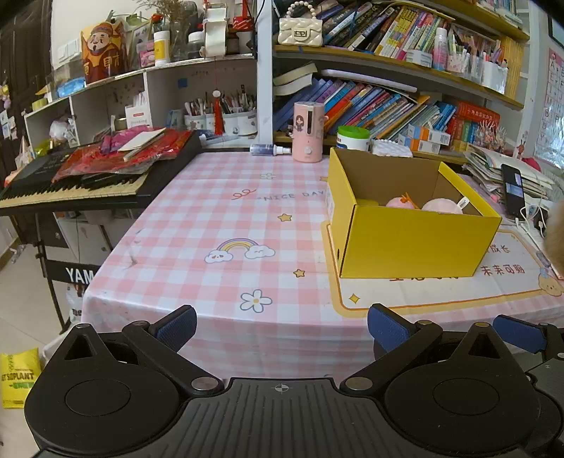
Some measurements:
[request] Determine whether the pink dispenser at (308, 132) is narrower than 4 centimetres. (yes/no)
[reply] No
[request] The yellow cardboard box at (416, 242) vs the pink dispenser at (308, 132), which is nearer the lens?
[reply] The yellow cardboard box
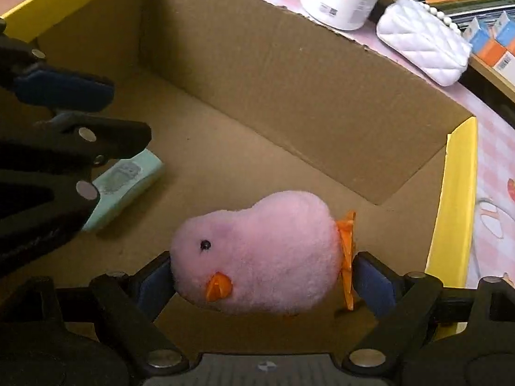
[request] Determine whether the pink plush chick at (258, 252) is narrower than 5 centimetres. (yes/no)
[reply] Yes
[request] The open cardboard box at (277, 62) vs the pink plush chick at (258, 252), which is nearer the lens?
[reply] The pink plush chick
